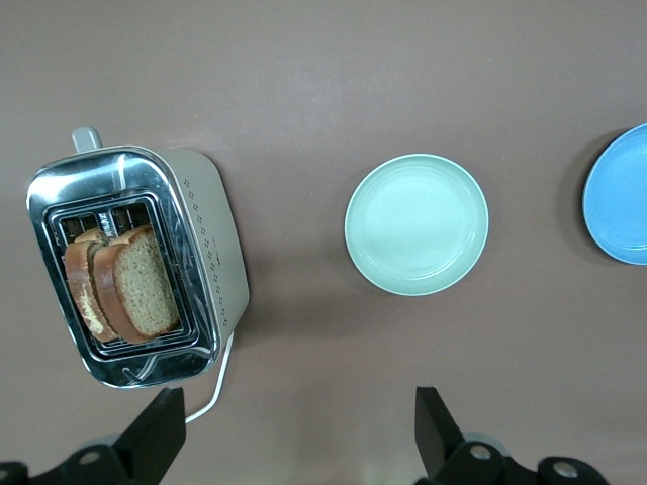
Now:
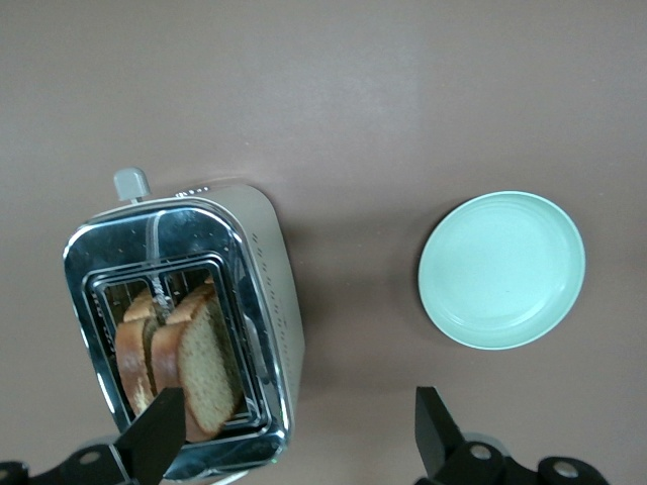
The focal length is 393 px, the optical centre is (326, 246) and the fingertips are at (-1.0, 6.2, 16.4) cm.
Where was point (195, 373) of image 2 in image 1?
[131, 284]
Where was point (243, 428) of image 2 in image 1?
[177, 341]
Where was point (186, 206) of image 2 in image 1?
[125, 152]
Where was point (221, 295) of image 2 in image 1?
[155, 225]
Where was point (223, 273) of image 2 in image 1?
[156, 206]
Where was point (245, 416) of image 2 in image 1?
[179, 331]
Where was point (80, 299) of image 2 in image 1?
[40, 230]
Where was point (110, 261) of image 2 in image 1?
[65, 197]
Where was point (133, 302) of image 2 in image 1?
[85, 232]
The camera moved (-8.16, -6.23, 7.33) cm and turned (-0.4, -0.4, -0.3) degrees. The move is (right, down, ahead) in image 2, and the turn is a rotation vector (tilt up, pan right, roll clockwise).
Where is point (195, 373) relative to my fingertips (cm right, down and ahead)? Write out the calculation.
Same point in image 1: (131, 284)
Lens distortion: small
Without the rotation = (131, 284) rotated by (0.4, 0.4, 0.3) degrees = (134, 280)
Disparity in y = 280 - 373 = -93 px
Pixels from centre = 280 - 246 = 34 px
Depth = (focal length × move down - pixels from centre × move ahead) / disparity = (393 × (-6.23) - 34 × 7.33) / (-93) = (-2448.39 - 249.22) / (-93) = -2697.61 / (-93) = 29.0 cm
Right of the camera = (x - centre x) × depth / focal length = (195 - 326) × 29.0 / 393 = -9.7 cm
Down from the camera = (y - centre y) × depth / focal length = (373 - 246) × 29.0 / 393 = 9.4 cm
Offset = (right, down, depth) - fingertips = (-9.7, 9.4, 29.0) - (-1.0, 6.2, 16.4) = (-8.7, 3.2, 12.6) cm
Would the fingertips close on that exact spot? no
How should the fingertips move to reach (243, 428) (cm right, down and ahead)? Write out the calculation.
Same point in image 1: (177, 341)
Lens distortion: small
Without the rotation = (177, 341) rotated by (0.4, 0.4, 0.3) degrees = (180, 337)
Disparity in y = 337 - 428 = -91 px
Pixels from centre = 337 - 246 = 91 px
Depth = (focal length × move down - pixels from centre × move ahead) / disparity = (393 × (-6.23) - 91 × 7.33) / (-91) = (-2448.39 - 667.03) / (-91) = -3115.42 / (-91) = 34.2 cm
Right of the camera ≈ -7.4 cm
Down from the camera ≈ 16.1 cm
Offset = (right, down, depth) - fingertips = (-7.4, 16.1, 34.2) - (-1.0, 6.2, 16.4) = (-6.4, 9.9, 17.8) cm
Would the fingertips close on that exact spot? no
